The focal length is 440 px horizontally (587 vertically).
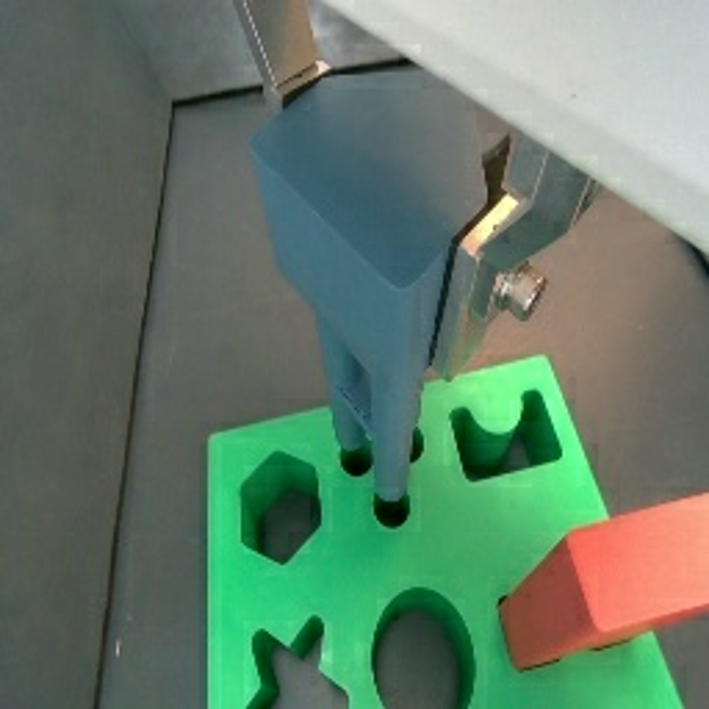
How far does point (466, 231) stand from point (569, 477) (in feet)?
0.619

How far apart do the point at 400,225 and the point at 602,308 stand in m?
0.318

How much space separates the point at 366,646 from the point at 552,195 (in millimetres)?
196

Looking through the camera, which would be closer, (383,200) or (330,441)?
(383,200)

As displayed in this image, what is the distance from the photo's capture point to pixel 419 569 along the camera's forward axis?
24.0cm

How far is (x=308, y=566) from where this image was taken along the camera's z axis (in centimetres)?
24.5

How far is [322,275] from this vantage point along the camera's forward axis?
0.453 ft

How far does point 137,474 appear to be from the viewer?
32.9 cm

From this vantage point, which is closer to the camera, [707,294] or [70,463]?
[70,463]

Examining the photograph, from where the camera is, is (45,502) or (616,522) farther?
(45,502)

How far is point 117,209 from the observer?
404 millimetres

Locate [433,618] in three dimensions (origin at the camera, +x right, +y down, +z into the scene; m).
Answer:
(0.053, 0.120, 0.264)

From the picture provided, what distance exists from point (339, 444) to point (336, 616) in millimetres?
70

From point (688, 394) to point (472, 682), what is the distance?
0.245 meters

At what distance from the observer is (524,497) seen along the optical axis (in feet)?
0.832

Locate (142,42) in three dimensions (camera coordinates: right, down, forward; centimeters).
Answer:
(-24.0, -27.9, 50.6)

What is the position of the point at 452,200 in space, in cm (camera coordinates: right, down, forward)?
(3.0, -3.3, 12.2)

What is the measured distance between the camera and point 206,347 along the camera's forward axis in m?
0.375

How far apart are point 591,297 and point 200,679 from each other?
0.370 metres

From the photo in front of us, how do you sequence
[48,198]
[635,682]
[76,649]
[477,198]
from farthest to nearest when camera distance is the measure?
[48,198] > [76,649] > [635,682] > [477,198]

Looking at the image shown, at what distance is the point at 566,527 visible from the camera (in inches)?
9.63

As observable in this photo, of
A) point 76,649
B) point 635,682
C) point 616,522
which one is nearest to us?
point 616,522

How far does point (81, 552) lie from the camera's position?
0.935 feet
